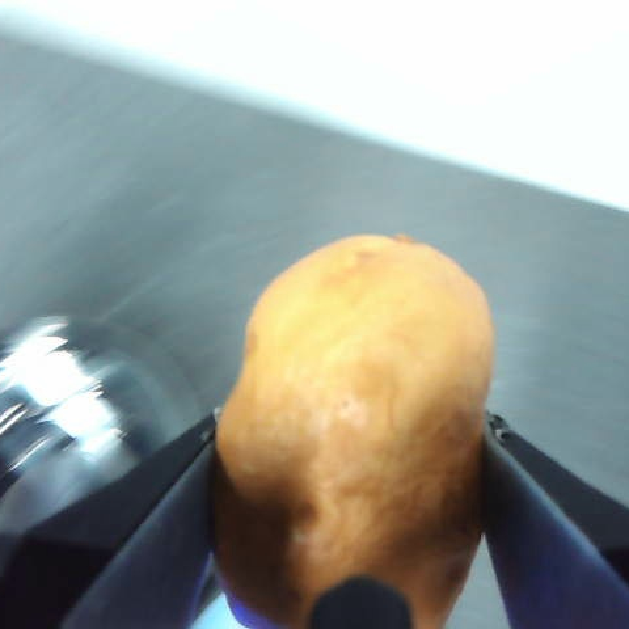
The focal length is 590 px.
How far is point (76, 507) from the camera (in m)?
0.086
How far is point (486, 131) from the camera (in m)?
0.679
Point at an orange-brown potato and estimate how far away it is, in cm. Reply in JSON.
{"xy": [350, 426], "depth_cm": 9.1}
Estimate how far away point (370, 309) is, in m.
0.100
